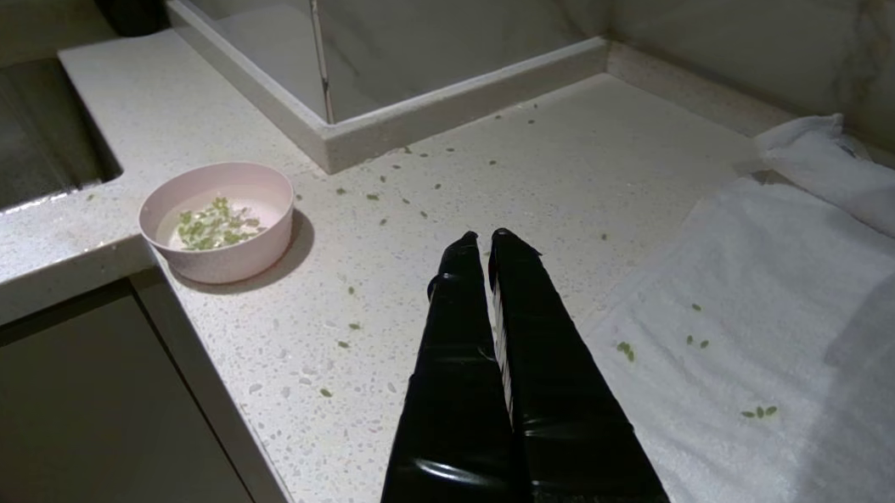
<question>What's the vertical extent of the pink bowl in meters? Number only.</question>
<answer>0.042</answer>
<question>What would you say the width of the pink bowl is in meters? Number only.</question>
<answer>0.121</answer>
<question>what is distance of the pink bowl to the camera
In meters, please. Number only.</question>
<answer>0.483</answer>
